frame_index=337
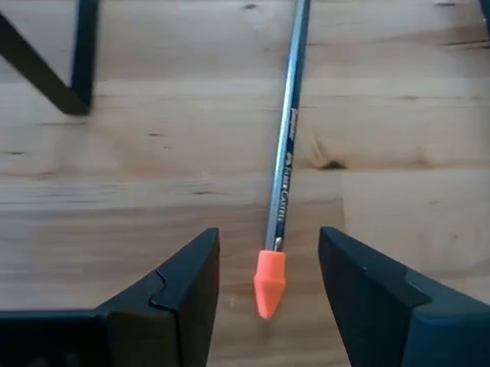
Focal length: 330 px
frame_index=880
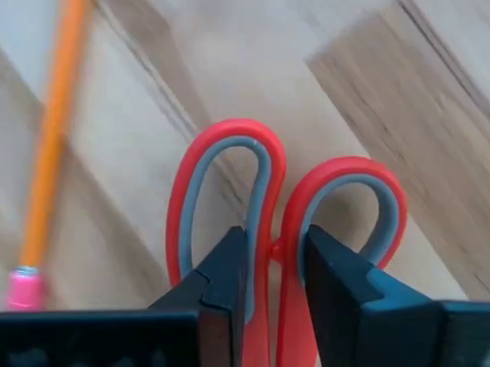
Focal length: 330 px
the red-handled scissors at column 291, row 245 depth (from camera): 4.1 in
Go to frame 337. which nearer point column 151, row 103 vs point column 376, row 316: point column 376, row 316
